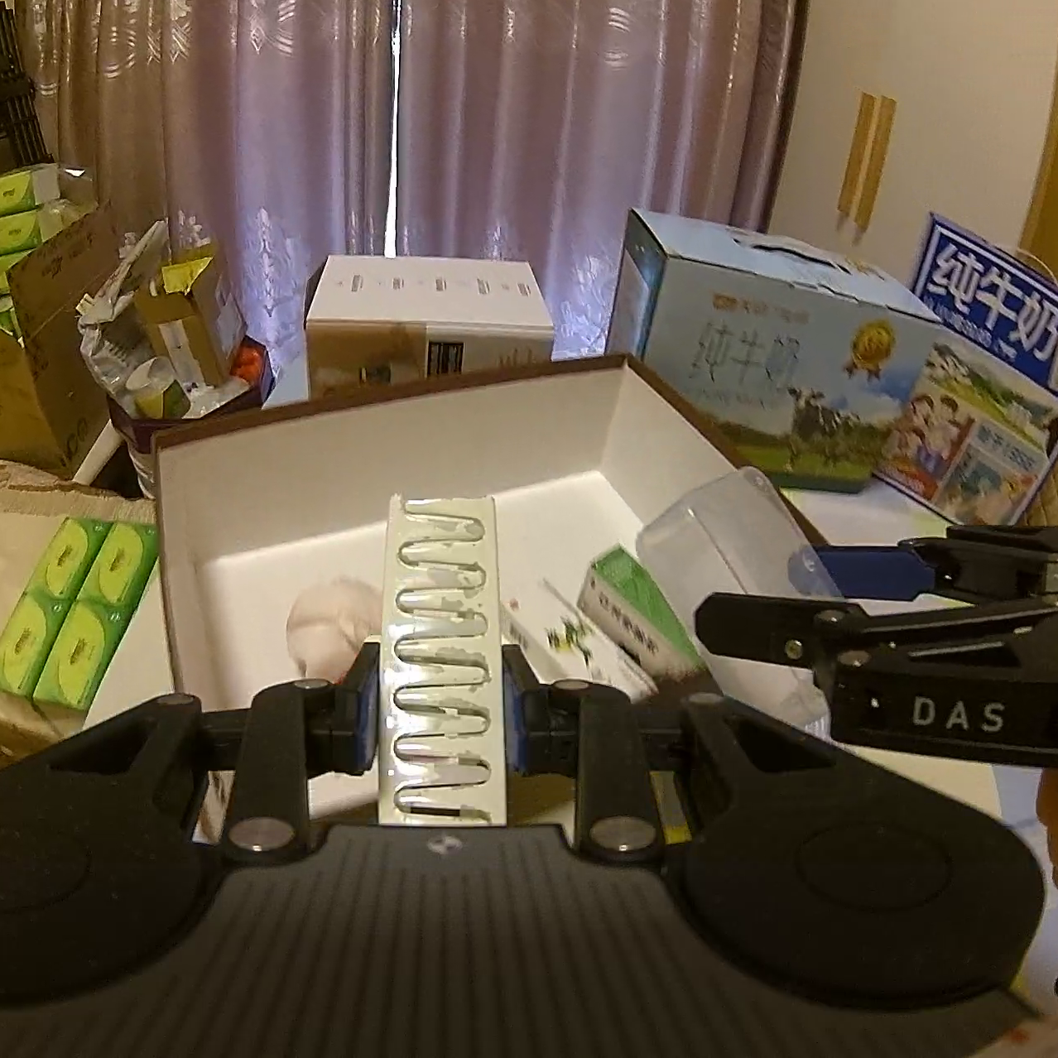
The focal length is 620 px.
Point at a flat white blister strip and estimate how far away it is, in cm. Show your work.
Pixel: (442, 645)
Edge pixels: (381, 661), (502, 659)
Apparent span = √((502 - 381)² + (661 - 659)²) = 121 px
Real span ≈ 2.6 cm
Distance = focal length × real span / apparent span = 620 × 2.6 / 121 = 13.3 cm
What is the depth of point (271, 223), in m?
1.358
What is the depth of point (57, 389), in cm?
88.8
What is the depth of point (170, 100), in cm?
112.9
